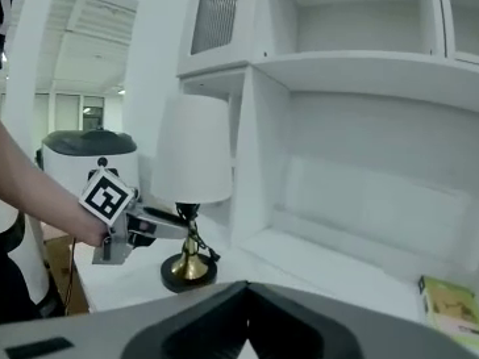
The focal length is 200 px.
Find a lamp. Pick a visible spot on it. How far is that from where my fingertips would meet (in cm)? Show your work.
Where the fingertips would meet: at (246, 280), depth ≈ 10.7 cm
Lamp: at (192, 168), depth ≈ 31.4 cm
Ahead = object depth − fingertip depth = 31.4 − 10.7 = 20.7 cm
Right of the fingertips ≈ -10.0 cm
Down from the fingertips ≈ -8.2 cm
Distance = √(ahead² + right² + down²) = √(20.7² + (-10.0)² + (-8.2)²) = 24.4 cm
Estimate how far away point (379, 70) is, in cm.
32.1
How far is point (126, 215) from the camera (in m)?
0.290
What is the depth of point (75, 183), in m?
0.725
